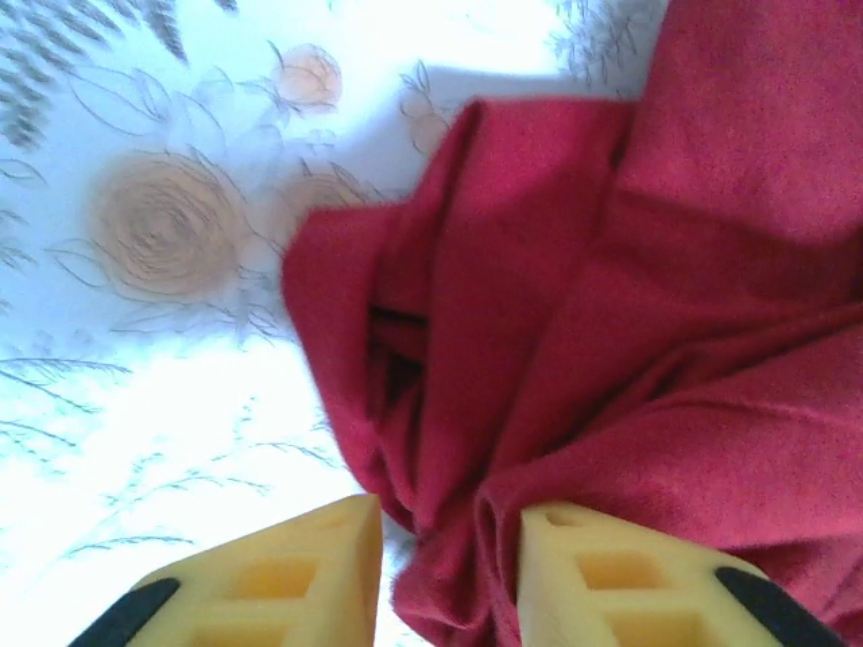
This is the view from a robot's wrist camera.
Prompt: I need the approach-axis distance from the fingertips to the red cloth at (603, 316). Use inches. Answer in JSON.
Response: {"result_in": 1.6}

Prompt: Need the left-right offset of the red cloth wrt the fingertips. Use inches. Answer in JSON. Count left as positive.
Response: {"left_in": -1.4}

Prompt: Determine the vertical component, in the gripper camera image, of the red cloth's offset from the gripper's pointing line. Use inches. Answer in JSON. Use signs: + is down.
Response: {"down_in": -0.8}

